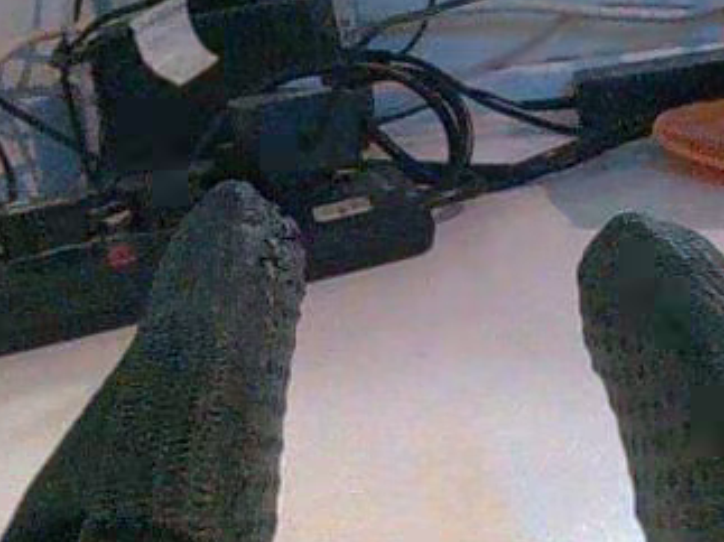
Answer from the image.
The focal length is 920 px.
(1) Compute the depth of the spot at 489,390 in camera coordinates.
A) 82.7 centimetres B) 15.5 centimetres C) 47.4 centimetres D) 27.1 centimetres
Solution: D
(2) Compute the depth of the spot at 86,357 in camera coordinates.
A) 61.6 centimetres B) 35.3 centimetres
Solution: B
(3) Compute the depth of the spot at 5,310 in camera coordinates.
A) 36.6 centimetres B) 9.4 centimetres C) 23.2 centimetres D) 14.7 centimetres
Solution: A
(4) Compute the depth of the spot at 465,278 in camera coordinates.
A) 56.8 centimetres B) 36.3 centimetres
Solution: B
(5) Compute the depth of the spot at 115,66 in camera coordinates.
A) 56.9 centimetres B) 103.1 centimetres
Solution: A
(6) Compute the depth of the spot at 505,101 in camera coordinates.
A) 58.8 centimetres B) 116.8 centimetres
Solution: A
